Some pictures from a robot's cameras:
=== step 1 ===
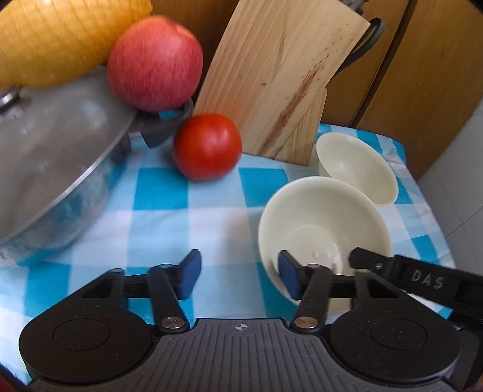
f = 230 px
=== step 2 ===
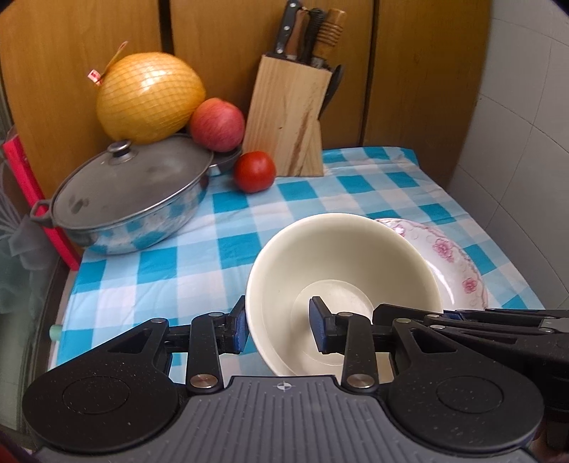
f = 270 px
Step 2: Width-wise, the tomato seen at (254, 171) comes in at 0.07 m.
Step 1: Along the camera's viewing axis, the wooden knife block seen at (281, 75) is 0.18 m out.
